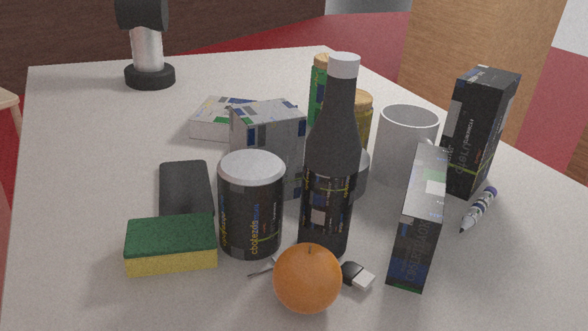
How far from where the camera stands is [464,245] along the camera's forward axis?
53.3 cm

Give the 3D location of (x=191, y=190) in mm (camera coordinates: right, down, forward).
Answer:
(-141, 35, 584)

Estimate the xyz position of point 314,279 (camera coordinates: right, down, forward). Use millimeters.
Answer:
(18, 105, 392)

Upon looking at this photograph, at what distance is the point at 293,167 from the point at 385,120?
0.496 ft

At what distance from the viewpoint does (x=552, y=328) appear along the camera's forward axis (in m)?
0.43

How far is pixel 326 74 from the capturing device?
72.5 cm

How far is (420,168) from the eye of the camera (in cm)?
49.8

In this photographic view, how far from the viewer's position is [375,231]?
545 mm

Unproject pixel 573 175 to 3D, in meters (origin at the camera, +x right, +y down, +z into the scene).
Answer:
(1.131, 0.039, 1.725)

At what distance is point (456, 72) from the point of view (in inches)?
74.89

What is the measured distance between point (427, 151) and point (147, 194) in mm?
377

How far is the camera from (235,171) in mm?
442

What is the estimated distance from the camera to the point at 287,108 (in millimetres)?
551

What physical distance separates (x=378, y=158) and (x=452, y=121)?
11.5 cm

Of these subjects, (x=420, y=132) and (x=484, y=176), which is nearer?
(x=420, y=132)

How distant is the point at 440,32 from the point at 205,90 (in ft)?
4.61

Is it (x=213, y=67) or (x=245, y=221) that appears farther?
(x=213, y=67)

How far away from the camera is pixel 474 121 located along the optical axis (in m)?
0.57

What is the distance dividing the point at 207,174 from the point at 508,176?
1.563 ft

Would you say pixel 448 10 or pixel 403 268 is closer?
pixel 403 268

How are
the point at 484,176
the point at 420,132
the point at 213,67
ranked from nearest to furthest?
the point at 420,132
the point at 484,176
the point at 213,67

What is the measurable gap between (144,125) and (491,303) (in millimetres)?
611

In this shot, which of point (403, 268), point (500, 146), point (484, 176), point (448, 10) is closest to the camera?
point (403, 268)
